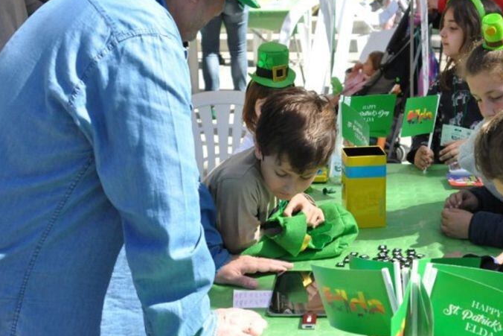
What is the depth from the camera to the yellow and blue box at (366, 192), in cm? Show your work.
Opposite edges: (364, 146), (364, 228)
True span across the view ≈ 26.0 cm
Span in the image = 228 - 146 = 82 px
Focal length ≈ 900 px
Depth = focal length · true span / span in the image = 900 · 26.0 / 82 = 285.4 cm
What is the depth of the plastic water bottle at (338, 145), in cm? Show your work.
Opposite edges: (339, 107), (334, 182)
True span across the view ≈ 28.1 cm
Span in the image = √((339 - 334)² + (182 - 107)²) = 75 px
Depth = focal length · true span / span in the image = 900 · 28.1 / 75 = 337.2 cm
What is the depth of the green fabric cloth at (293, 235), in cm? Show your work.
Opposite edges: (242, 251), (355, 239)
True span across the view ≈ 32.5 cm
Span in the image = √((355 - 242)² + (251 - 239)²) = 114 px
Depth = focal length · true span / span in the image = 900 · 32.5 / 114 = 256.6 cm
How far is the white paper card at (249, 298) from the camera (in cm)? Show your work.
Opposite edges: (232, 299), (270, 299)
True span across the view ≈ 9.6 cm
Span in the image = 270 - 232 = 38 px
Depth = focal length · true span / span in the image = 900 · 9.6 / 38 = 227.4 cm
